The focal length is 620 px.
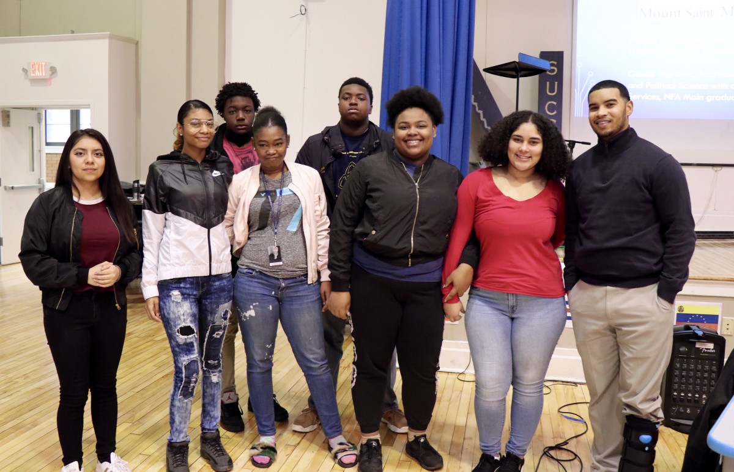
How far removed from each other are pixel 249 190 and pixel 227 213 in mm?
138

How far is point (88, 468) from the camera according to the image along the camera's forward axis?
2.60 metres

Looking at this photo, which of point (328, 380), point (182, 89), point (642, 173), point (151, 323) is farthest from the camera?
point (182, 89)

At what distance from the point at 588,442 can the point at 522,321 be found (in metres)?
0.97

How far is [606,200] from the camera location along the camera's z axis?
225 cm

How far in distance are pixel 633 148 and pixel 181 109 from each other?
1765mm

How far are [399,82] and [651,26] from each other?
3.30 meters

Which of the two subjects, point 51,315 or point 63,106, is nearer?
point 51,315

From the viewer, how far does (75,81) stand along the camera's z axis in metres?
7.33

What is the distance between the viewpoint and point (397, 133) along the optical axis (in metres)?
2.46

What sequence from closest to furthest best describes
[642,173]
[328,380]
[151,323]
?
[642,173] → [328,380] → [151,323]

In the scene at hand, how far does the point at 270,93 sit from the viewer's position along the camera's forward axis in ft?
19.3

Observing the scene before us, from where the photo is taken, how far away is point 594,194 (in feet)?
7.47

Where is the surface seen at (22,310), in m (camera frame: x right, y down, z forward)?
(-2.98, 0.64, 5.38)

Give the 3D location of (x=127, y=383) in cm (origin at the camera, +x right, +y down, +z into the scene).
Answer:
(-140, 87, 365)

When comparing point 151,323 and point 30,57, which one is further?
point 30,57

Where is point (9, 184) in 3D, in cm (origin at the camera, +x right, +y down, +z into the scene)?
(-436, -63, 758)

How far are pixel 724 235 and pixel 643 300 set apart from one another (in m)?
4.33

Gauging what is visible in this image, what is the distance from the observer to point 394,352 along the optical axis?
11.7 feet

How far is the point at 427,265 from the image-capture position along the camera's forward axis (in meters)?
2.44

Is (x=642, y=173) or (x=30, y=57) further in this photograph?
(x=30, y=57)

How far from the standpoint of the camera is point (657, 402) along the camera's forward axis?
7.51 feet

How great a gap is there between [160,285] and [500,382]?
1.37 metres
